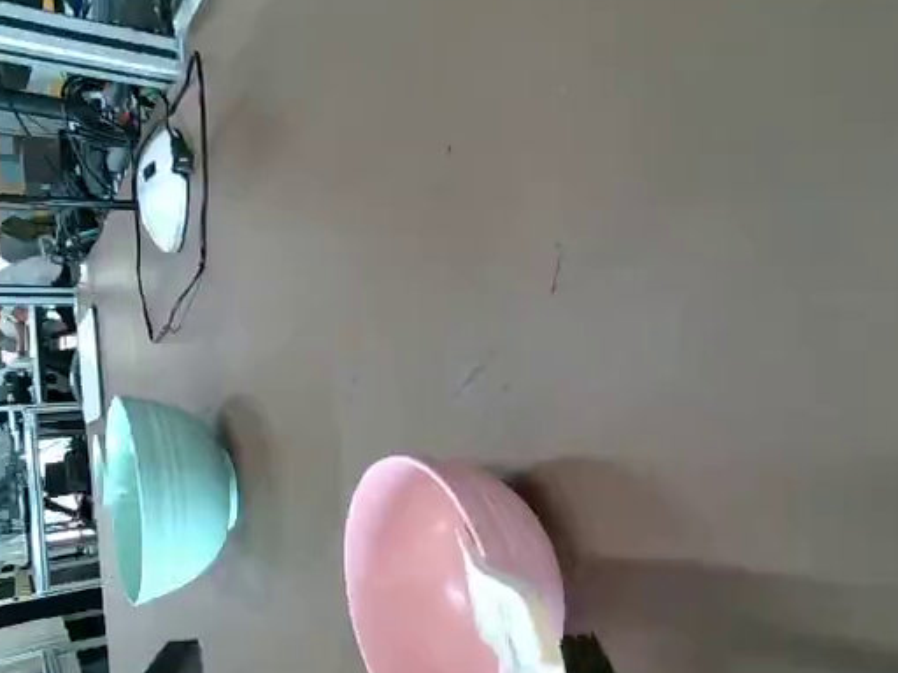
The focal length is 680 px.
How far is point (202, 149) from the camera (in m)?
0.683
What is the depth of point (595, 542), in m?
0.264
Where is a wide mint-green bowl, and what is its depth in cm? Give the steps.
Location: (171, 498)
Endpoints: (170, 407), (170, 591)
Apparent size = 591 − 407 = 184 px
Actual size ≈ 16.5 cm
Distance = focal length × actual size ÷ apparent size = 680 × 16.5 ÷ 184 = 61.0 cm
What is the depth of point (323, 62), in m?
0.440
